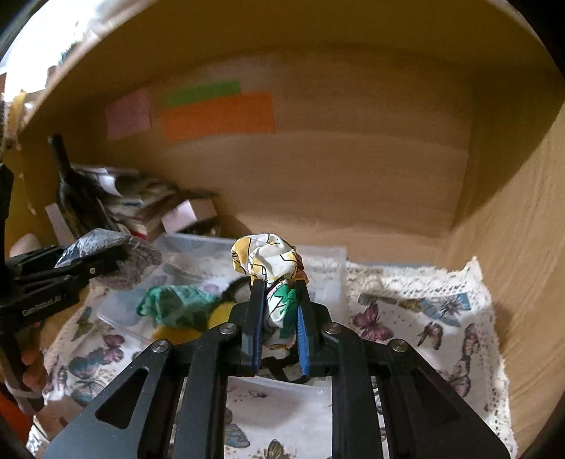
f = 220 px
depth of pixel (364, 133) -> 27 centimeters.
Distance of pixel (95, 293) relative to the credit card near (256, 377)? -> Not visible.
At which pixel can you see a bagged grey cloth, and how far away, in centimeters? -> (106, 243), 14 centimeters
